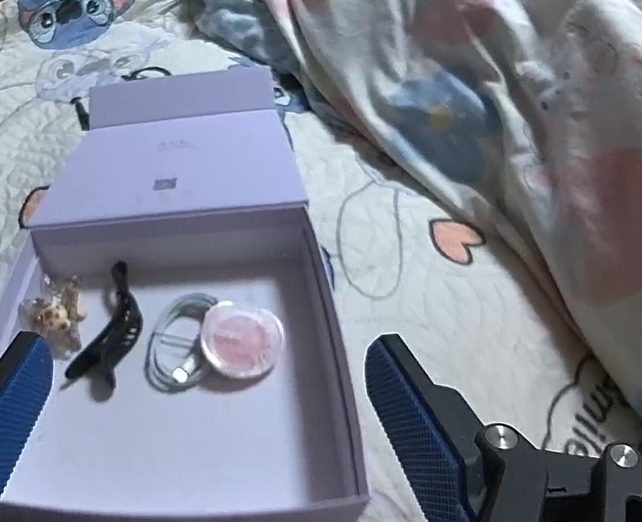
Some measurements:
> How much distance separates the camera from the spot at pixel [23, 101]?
approximately 20.2 in
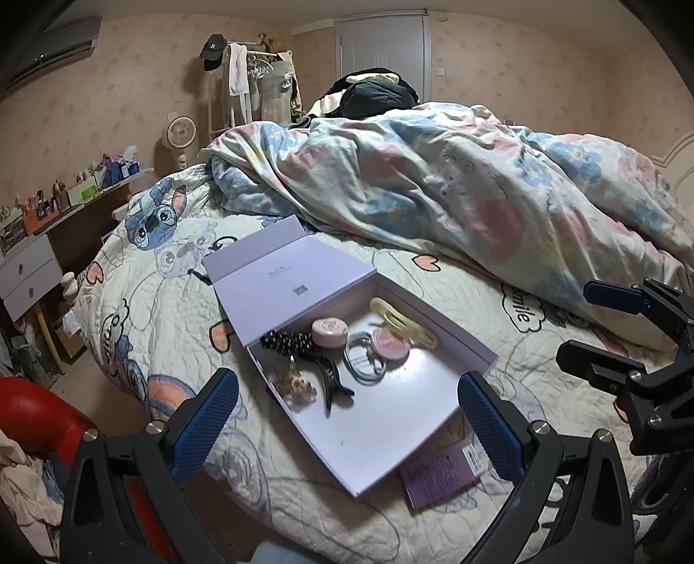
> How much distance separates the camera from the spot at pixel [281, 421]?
approximately 11.3 in
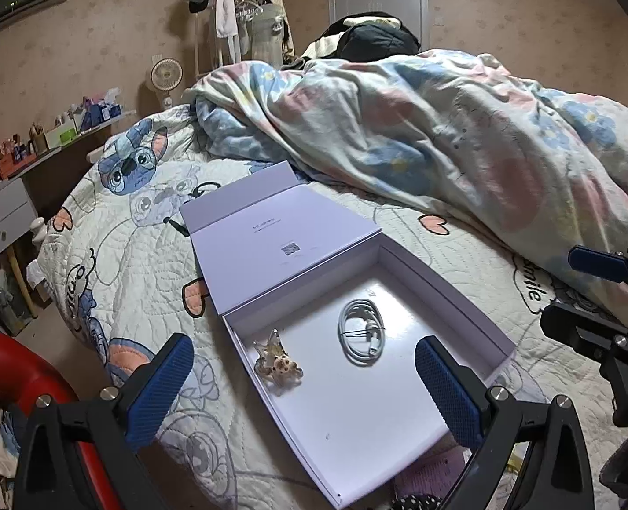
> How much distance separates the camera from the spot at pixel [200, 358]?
approximately 10.7 in
